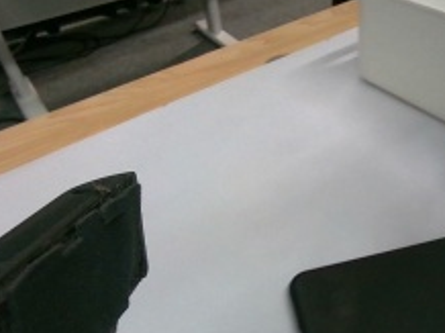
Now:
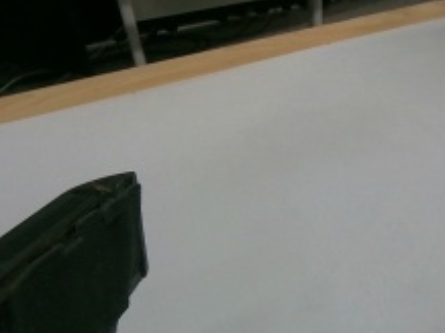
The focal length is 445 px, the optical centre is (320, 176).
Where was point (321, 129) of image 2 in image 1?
hidden
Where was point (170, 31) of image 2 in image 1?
[51, 33]
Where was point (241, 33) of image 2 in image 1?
[134, 28]
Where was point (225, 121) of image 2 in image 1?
hidden
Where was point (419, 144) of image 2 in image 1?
[246, 254]
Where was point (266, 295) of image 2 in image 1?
out of view
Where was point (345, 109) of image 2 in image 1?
[169, 209]
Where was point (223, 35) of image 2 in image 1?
[114, 32]
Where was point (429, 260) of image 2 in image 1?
out of view
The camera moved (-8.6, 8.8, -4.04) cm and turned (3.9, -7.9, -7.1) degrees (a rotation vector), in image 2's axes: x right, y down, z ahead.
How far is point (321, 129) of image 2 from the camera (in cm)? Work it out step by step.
Same point in image 1: hidden, so can't triangulate
Depth by eye ~ 33.5 cm
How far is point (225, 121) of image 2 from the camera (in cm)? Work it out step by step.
Same point in image 1: hidden, so can't triangulate
Depth by eye ~ 34.5 cm
